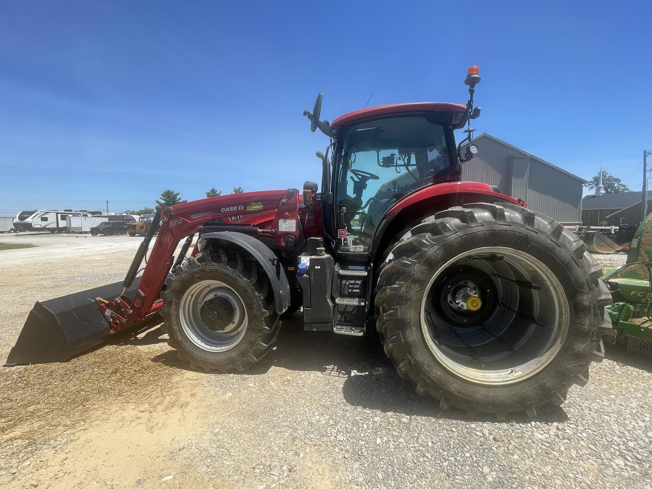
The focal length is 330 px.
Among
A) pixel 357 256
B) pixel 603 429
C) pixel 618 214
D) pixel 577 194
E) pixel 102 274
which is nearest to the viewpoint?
pixel 603 429

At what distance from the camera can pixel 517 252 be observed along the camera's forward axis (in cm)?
237

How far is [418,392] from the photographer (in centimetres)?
240

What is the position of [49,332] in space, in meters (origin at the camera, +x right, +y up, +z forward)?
(-2.73, -0.87, 3.23)

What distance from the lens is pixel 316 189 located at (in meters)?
3.57

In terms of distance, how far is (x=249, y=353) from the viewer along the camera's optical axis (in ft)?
10.1

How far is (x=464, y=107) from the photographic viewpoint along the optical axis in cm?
322

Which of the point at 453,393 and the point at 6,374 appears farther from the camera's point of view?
the point at 6,374

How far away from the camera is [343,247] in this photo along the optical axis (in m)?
3.40

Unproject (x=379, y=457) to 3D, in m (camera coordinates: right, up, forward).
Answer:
(0.33, -1.31, 2.01)

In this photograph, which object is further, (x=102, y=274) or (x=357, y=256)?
(x=102, y=274)

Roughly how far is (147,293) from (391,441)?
2.90 metres

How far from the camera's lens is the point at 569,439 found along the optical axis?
2113 mm

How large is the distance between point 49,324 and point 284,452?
109 inches

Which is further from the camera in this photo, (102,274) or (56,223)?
(56,223)

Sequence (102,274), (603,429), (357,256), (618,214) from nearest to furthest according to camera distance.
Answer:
1. (603,429)
2. (357,256)
3. (102,274)
4. (618,214)

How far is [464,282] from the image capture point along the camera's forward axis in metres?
3.02

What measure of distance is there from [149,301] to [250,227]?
54.2 inches

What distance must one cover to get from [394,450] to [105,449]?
187 centimetres

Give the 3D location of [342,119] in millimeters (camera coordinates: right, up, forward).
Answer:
(172, 1279, 3350)

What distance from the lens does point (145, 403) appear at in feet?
8.61

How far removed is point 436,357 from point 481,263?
3.90 ft

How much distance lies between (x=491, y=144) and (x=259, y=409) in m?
23.3
